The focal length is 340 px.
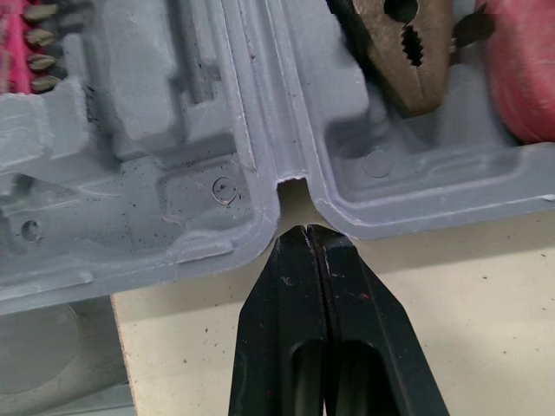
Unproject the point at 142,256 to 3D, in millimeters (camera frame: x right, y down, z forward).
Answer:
(-38, 13, 94)

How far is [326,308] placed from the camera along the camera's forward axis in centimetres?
6.4

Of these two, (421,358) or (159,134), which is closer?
(421,358)

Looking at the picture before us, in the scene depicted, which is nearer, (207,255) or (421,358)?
(421,358)

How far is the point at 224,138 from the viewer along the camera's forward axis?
9.4 centimetres

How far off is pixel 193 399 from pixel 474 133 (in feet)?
0.373

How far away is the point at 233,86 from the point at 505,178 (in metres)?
0.071

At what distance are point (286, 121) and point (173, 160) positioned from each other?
0.036 m

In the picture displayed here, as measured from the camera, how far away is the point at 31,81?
4.17 inches

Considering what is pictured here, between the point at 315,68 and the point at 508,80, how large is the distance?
0.157ft

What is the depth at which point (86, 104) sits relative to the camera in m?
0.103

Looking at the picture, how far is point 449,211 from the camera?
0.261 ft

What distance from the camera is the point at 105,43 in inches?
4.15

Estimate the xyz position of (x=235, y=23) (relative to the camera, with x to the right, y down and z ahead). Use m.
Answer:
(-0.012, -0.050, 0.089)

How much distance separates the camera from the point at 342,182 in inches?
3.53

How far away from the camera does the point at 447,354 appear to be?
94 mm

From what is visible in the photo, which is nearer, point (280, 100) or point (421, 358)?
point (421, 358)

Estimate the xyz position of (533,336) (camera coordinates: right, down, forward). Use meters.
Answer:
(0.070, 0.035, 0.092)

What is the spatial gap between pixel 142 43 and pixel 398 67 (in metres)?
0.072

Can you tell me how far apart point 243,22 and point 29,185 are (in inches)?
3.30

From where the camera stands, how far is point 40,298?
0.092 meters
